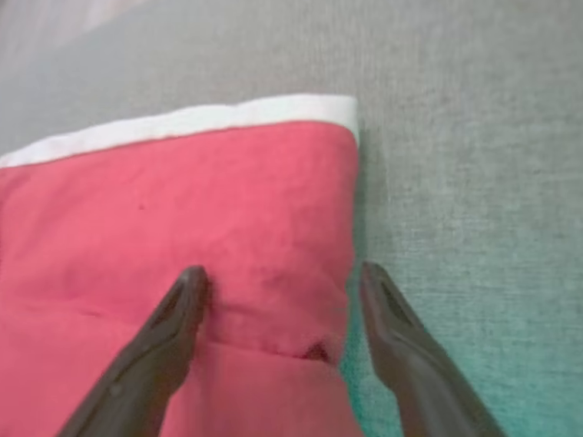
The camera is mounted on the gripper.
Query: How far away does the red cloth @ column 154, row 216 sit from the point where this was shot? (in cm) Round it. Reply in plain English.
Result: The estimated depth of the red cloth @ column 154, row 216 from the camera is 13 centimeters.
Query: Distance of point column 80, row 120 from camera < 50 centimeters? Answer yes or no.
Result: Yes.
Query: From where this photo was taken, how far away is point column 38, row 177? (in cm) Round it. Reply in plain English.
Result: Point column 38, row 177 sits 16 centimeters from the camera.
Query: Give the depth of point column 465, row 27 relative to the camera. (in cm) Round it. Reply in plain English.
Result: The depth of point column 465, row 27 is 15 centimeters.
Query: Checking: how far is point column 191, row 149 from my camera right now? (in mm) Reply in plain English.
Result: Along the camera's viewing axis, point column 191, row 149 is 138 millimeters out.
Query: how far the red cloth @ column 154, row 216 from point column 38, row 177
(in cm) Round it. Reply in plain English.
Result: The distance of the red cloth @ column 154, row 216 from point column 38, row 177 is about 7 centimeters.
